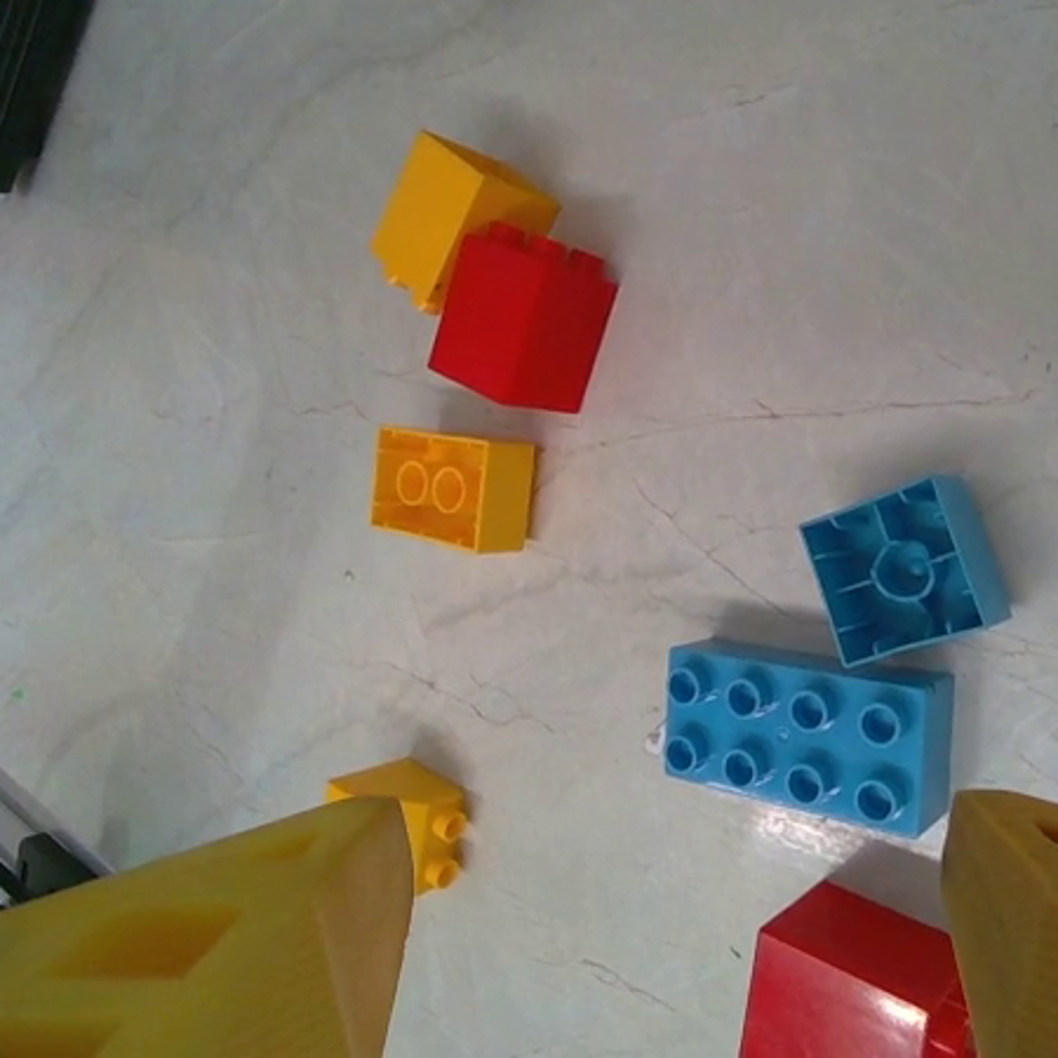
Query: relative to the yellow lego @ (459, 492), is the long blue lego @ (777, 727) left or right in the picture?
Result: Right
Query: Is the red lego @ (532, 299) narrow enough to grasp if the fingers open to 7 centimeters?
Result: Yes
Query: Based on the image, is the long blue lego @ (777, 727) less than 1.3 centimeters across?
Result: No
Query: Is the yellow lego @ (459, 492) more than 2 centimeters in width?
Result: Yes
